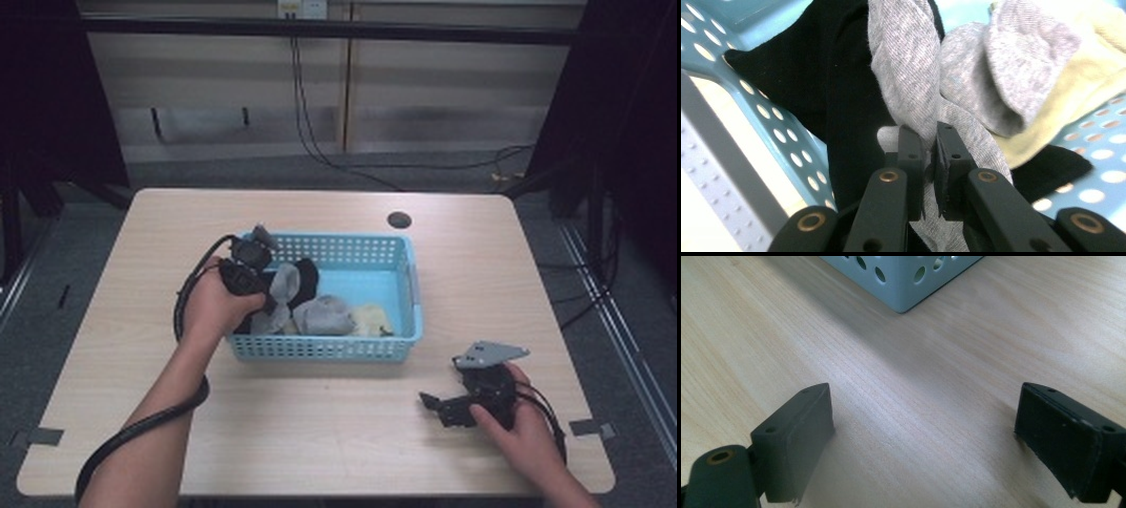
(1) How distant is the black sock at x=840, y=95 from the surface at x=945, y=158?
(a) 46 millimetres (b) 25 millimetres (c) 86 millimetres
Solution: c
(2) Check if the surface at x=780, y=166 is closer to camera than the black sock at x=840, y=95.
(a) Yes (b) No
Solution: a
(3) What is the true 3D distance from the surface at x=1014, y=96 to the surface at x=782, y=87?
(a) 130 millimetres (b) 280 millimetres (c) 61 millimetres
Solution: a
(4) Tell me how far into the scene the surface at x=889, y=175 sits, measured from the camera.
(a) 73 millimetres (b) 37 millimetres
Solution: a
(5) Checking: how far is the surface at x=972, y=218 from my camera right now?
(a) 72 millimetres (b) 46 millimetres (c) 29 millimetres
Solution: a
(6) distance camera the surface at x=1102, y=174
(a) 112 millimetres (b) 70 millimetres
Solution: a
